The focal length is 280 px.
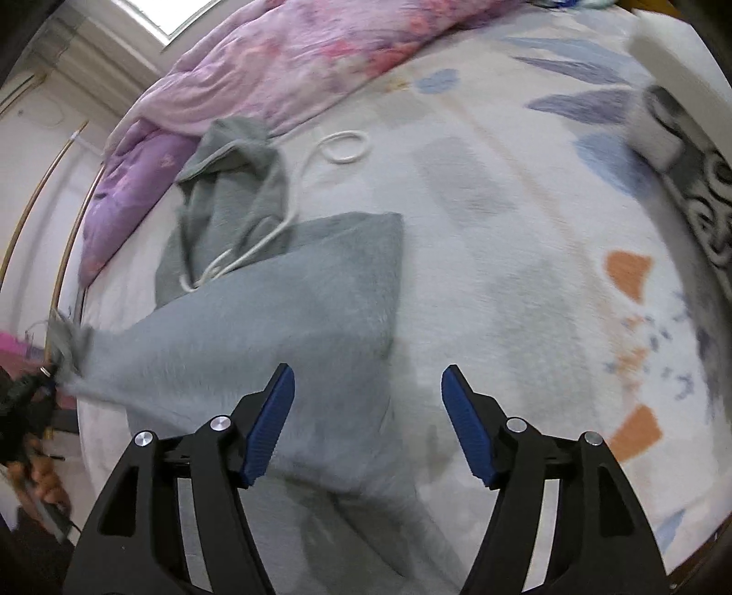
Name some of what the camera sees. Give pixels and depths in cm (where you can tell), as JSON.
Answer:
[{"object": "patterned bedsheet", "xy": [526, 239], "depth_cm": 16.4}, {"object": "grey hoodie", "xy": [293, 294]}, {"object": "pink-and-purple quilt", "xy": [283, 68], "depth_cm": 32.5}, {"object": "patterned pillow", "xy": [686, 156]}]

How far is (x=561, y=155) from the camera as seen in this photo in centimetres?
16.6

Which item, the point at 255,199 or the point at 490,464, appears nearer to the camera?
the point at 490,464

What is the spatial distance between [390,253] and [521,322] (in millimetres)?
104

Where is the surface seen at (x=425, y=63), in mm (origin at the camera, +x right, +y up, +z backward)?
(78, 305, -267)

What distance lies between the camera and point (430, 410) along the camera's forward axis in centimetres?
15.9

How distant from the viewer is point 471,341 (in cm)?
16.2

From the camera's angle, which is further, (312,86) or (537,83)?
(312,86)

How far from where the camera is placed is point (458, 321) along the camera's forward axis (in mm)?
169

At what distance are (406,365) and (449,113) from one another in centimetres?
23.8

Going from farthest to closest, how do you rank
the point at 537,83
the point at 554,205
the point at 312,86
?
the point at 312,86, the point at 537,83, the point at 554,205

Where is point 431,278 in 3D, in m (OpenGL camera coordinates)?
(0.044, 0.012, -0.186)

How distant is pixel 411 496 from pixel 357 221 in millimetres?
211

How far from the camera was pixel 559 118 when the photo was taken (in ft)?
0.565

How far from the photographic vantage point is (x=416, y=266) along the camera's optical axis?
19.3cm

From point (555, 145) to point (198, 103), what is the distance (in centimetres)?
57.6

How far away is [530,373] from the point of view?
5.54 inches

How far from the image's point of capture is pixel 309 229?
0.809 ft
